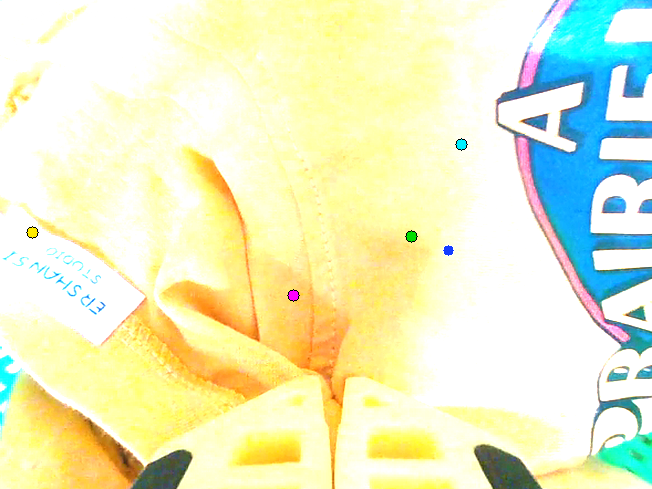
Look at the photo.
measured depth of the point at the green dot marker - 11.3 cm.
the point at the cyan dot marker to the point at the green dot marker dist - 2.6 cm.
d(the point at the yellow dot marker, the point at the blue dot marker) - 10.2 cm.
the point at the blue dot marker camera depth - 11.2 cm.
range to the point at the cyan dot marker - 10.8 cm.
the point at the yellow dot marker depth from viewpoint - 10.2 cm.
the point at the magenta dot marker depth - 11.4 cm.
